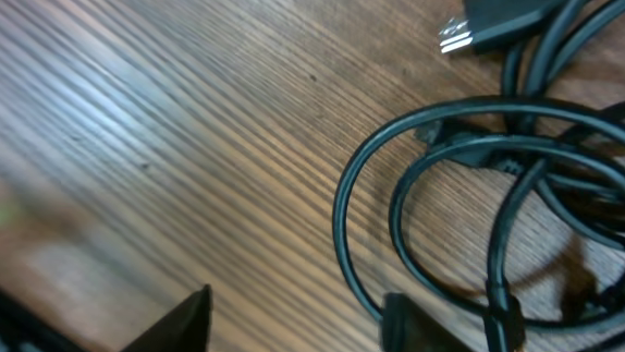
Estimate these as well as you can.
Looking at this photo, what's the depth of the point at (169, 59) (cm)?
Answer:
16.1 cm
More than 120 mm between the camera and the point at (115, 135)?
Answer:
yes
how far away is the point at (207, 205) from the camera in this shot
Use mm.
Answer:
184 mm
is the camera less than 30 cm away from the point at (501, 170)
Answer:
yes
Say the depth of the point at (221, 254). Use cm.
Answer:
19.2 cm
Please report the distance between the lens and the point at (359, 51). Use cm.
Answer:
14.3 cm
